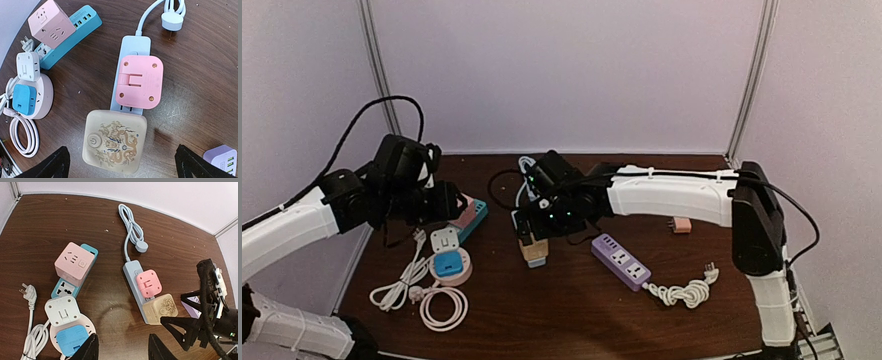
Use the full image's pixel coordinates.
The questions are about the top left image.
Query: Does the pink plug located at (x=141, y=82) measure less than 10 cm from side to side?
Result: yes
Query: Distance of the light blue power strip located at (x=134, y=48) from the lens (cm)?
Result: 17.7 cm
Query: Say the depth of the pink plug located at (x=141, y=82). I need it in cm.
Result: 14.7 cm
